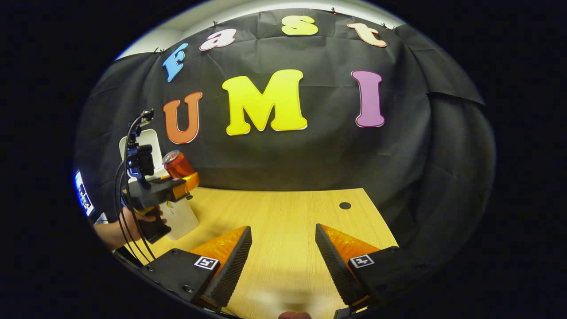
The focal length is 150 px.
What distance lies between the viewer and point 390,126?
0.519 metres

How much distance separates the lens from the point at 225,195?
2.271 ft

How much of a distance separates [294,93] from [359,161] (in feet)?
1.483

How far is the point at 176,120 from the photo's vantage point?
576mm

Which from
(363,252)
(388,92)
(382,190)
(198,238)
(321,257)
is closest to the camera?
(363,252)

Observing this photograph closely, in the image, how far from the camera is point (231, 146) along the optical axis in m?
0.619

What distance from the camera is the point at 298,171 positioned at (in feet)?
2.161

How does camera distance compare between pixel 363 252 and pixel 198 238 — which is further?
pixel 198 238

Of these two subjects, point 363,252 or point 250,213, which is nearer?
point 363,252

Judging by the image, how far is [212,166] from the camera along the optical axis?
67.1 centimetres

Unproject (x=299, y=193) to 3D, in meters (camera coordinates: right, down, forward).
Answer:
(0.078, 0.174, 0.706)

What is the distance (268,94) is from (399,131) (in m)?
0.659

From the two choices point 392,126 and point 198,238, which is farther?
point 392,126

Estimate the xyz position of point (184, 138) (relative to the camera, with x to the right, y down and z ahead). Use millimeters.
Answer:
(-535, -154, 615)

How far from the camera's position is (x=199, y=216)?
518 mm

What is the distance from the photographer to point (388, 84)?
0.441 meters

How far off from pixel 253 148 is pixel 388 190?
30.91 inches

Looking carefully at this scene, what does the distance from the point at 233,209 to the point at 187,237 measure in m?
0.266

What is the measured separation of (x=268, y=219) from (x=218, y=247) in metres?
0.474

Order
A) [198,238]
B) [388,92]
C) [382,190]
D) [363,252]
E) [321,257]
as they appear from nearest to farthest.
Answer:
[363,252]
[321,257]
[198,238]
[388,92]
[382,190]

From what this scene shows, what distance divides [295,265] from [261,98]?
0.690 m

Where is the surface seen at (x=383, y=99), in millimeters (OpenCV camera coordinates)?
(460, -341, 474)

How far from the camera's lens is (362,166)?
0.616 metres
